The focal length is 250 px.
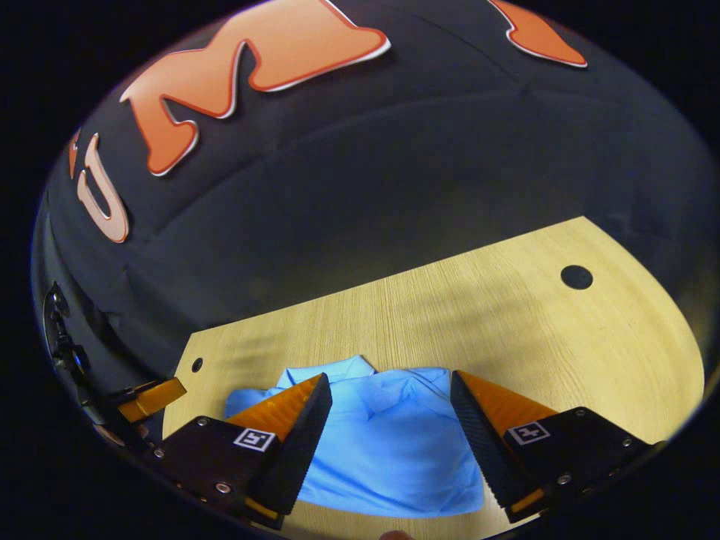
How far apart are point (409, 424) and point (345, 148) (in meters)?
0.359

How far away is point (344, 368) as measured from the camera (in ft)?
1.016

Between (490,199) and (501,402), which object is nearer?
(501,402)

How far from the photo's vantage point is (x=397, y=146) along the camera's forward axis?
24.2 cm

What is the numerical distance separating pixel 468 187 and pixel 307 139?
21.7 cm

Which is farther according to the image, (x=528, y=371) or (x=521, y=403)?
(x=528, y=371)

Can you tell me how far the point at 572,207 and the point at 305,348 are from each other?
0.566 meters

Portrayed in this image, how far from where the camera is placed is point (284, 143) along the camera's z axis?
9.14 inches

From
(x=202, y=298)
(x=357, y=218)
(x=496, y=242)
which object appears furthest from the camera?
(x=202, y=298)

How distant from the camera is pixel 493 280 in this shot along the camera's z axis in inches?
12.87

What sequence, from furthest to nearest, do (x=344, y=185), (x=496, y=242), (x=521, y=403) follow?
(x=496, y=242) > (x=344, y=185) > (x=521, y=403)

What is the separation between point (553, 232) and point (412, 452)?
1.491 feet

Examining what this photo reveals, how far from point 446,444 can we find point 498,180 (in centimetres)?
37.7

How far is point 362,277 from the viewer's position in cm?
43.0

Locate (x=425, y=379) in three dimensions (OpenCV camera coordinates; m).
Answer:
(0.075, 0.145, 0.248)

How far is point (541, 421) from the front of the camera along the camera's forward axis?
0.184 ft

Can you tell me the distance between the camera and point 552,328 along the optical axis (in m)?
0.221

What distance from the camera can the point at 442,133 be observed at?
0.738ft

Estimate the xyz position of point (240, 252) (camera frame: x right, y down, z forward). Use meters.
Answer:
(-0.200, -0.034, 0.367)

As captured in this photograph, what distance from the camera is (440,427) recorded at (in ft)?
0.637

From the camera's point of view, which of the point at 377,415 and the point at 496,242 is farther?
the point at 496,242

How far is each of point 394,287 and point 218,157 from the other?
35.4cm

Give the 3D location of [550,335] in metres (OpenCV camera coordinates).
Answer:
(0.230, 0.091, 0.217)
